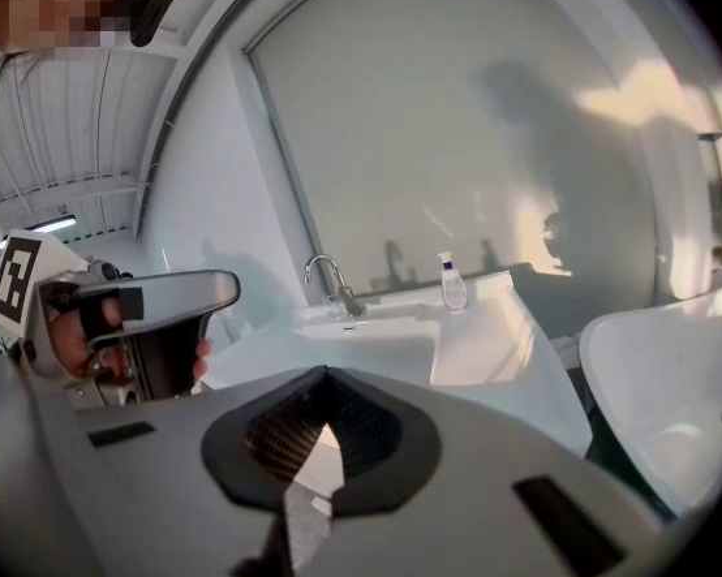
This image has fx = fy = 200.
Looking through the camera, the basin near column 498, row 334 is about 36.1 centimetres away.
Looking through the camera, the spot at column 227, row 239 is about 95.0 centimetres away.
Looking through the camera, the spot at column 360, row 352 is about 54.9 centimetres away.
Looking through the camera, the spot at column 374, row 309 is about 67.4 centimetres away.
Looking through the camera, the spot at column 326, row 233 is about 84.5 centimetres away.
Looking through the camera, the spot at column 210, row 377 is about 48.3 centimetres away.
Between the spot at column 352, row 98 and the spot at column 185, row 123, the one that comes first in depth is the spot at column 352, row 98.
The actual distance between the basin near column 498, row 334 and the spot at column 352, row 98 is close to 91.9 centimetres.
